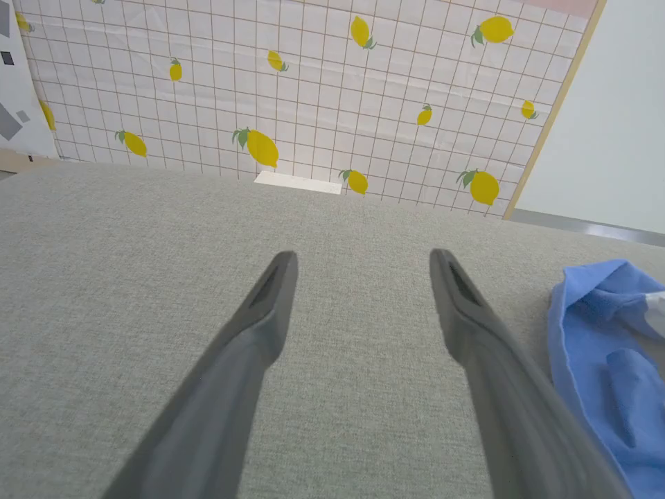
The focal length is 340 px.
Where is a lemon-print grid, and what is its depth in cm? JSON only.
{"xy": [335, 108], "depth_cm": 79.6}
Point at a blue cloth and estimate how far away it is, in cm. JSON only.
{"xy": [612, 390], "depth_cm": 19.0}
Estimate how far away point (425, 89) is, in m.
0.762
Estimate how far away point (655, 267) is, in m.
0.352
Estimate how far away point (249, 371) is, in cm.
7.2
